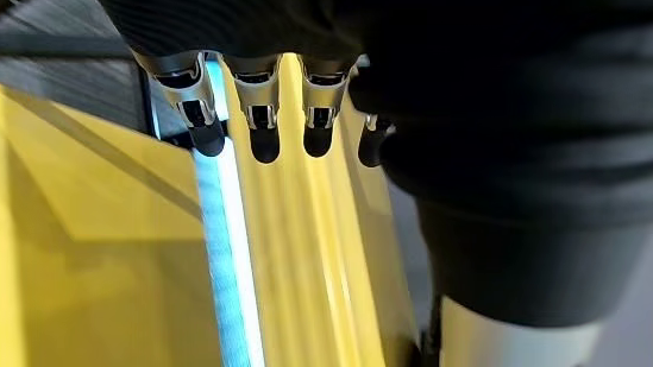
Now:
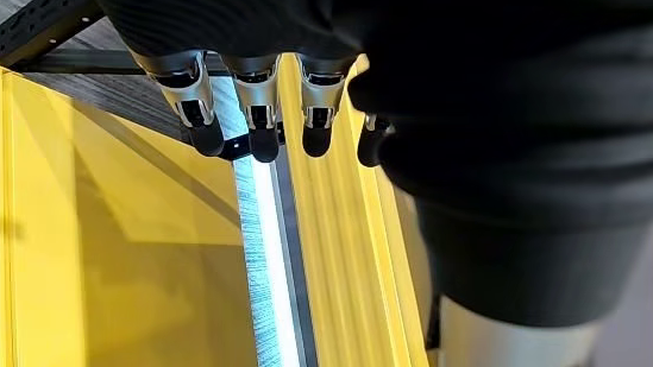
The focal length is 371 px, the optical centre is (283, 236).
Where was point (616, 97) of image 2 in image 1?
on the gripper
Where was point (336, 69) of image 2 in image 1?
on the gripper
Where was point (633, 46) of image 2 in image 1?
on the gripper
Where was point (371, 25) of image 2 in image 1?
on the gripper
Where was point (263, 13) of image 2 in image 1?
on the gripper
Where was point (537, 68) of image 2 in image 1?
on the gripper
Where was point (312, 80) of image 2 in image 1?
on the gripper
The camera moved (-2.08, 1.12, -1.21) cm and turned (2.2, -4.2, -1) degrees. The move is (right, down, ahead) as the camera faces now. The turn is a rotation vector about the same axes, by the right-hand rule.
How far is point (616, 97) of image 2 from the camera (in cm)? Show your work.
Match in image 1: it moves with the camera, so can't triangulate
Estimated depth ≈ 4.4 cm
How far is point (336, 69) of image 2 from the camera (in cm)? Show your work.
Match in image 1: it moves with the camera, so can't triangulate
Estimated depth ≈ 12.4 cm
